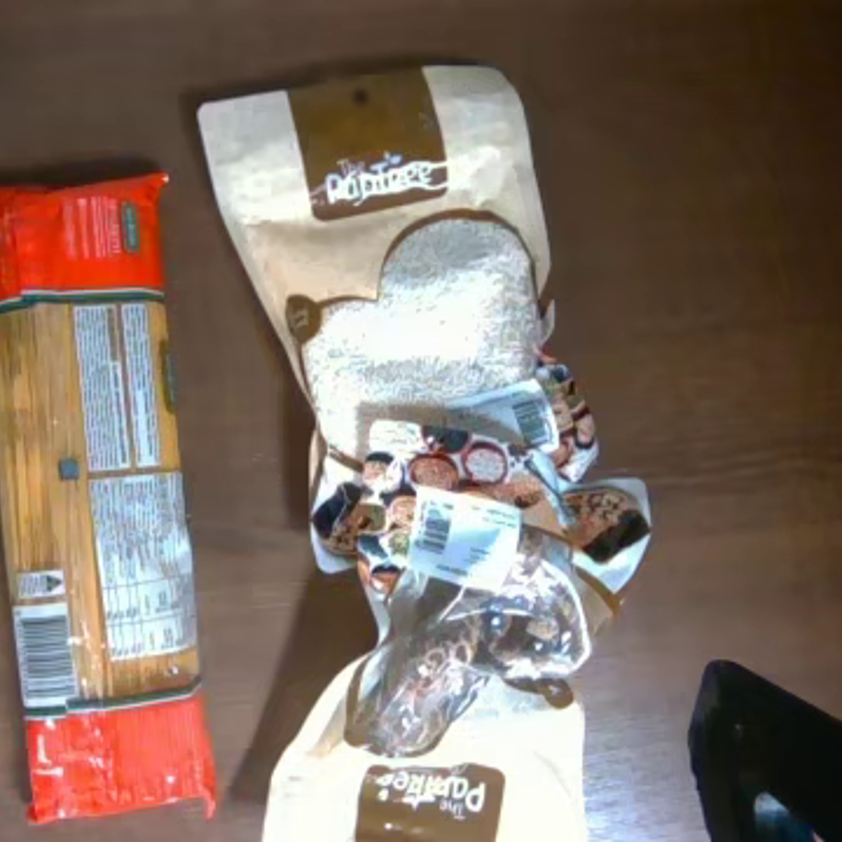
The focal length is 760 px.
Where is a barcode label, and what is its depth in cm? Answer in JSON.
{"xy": [43, 630], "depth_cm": 33.0}
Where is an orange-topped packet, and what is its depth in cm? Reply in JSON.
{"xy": [64, 244], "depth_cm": 34.0}
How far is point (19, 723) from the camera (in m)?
0.358
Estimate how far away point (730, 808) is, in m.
0.086
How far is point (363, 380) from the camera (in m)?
0.357
